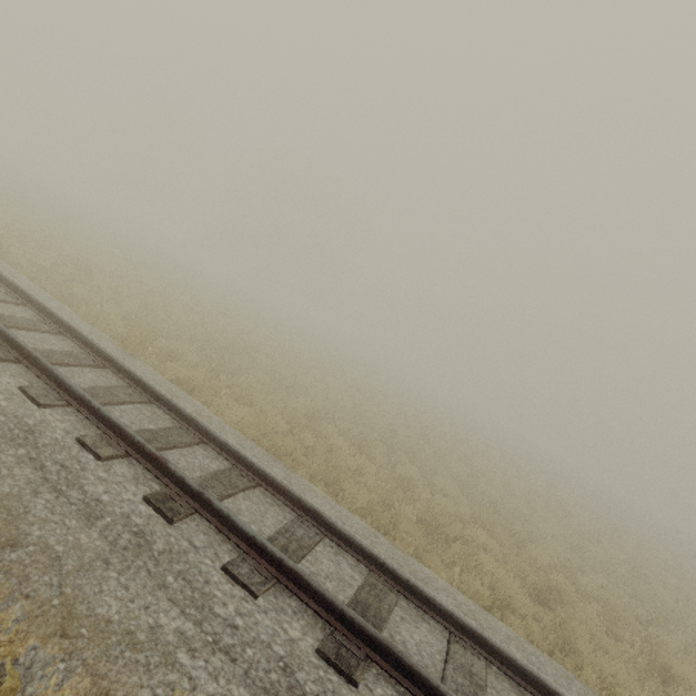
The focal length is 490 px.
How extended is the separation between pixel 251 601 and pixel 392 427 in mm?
13711

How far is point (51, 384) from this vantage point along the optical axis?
6.05 meters

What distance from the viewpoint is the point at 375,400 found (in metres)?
21.7

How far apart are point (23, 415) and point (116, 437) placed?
1.00 m

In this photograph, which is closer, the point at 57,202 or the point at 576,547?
the point at 576,547

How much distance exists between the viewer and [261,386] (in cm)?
1348

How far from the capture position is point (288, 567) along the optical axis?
508 centimetres

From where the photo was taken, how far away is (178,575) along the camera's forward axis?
4.50 meters

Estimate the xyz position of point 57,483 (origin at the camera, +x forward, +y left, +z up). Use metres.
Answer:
(4.77, 2.82, -1.29)

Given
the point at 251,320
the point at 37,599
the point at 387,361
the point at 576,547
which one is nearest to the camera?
the point at 37,599

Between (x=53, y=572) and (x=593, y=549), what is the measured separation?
17.1 meters

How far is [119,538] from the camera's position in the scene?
4.56 metres

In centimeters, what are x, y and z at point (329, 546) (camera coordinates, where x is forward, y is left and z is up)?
(649, 26, -244)

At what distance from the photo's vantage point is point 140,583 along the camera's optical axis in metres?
4.28

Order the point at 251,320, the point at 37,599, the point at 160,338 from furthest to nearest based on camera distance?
the point at 251,320
the point at 160,338
the point at 37,599

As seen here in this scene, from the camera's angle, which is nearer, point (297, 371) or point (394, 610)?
point (394, 610)

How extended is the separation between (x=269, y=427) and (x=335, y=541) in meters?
3.96

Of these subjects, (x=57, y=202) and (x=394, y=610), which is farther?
(x=57, y=202)

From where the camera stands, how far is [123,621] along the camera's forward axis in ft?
12.6

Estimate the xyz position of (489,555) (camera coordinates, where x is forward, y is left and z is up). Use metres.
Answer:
(10.43, -2.73, -4.00)

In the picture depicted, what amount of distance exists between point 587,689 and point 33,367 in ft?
27.7
